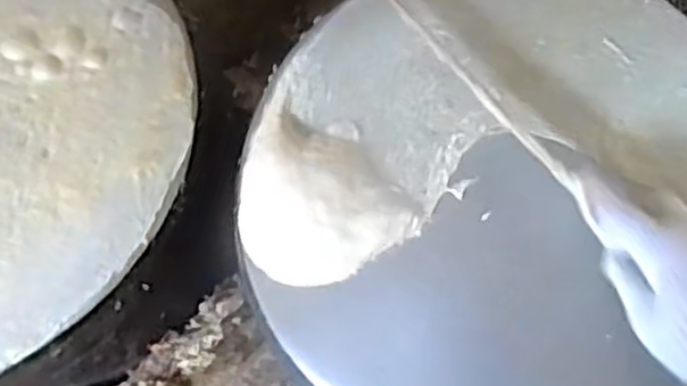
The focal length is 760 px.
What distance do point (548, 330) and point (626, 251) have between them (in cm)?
9.8

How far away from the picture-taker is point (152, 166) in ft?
1.898

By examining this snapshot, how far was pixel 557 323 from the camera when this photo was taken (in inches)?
19.37

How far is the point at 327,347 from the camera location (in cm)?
51.8

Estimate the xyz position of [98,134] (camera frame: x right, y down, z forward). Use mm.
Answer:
(-165, -41, 589)

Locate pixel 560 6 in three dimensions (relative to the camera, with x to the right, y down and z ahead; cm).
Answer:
(16.6, -14.4, 56.1)

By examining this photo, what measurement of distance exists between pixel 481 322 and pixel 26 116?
352 millimetres

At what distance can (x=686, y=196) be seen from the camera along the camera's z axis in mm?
488

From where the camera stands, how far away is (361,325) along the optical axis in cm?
51.9

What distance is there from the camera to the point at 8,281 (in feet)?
1.871

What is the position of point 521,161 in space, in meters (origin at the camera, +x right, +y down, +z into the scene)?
(0.123, -0.022, 0.513)

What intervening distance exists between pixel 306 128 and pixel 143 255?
140mm

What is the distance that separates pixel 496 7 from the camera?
0.564m

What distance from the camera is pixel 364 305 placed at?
52.0cm

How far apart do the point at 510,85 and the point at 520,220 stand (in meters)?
0.103

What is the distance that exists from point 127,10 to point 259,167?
17.4 cm

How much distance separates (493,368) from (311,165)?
18.4cm

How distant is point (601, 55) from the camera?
1.780ft
